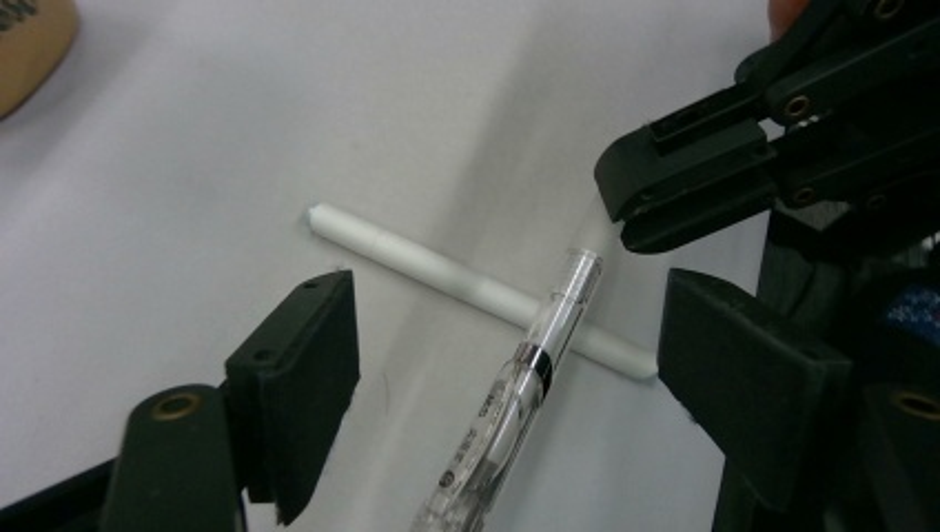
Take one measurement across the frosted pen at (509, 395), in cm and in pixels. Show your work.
Real span ≈ 1.3 cm
Edge pixels: (493, 386), (538, 412)
Span in the image = sqrt((538 - 493)^2 + (412 - 386)^2) = 52 px
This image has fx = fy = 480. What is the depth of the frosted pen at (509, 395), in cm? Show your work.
Distance = focal length * real span / span in the image = 480 * 1.3 / 52 = 12.0 cm
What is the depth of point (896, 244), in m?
0.139
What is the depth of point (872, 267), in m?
0.237
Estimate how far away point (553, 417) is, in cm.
18.0
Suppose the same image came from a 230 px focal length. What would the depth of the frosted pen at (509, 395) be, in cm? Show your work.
Distance = focal length * real span / span in the image = 230 * 1.3 / 52 = 5.8 cm
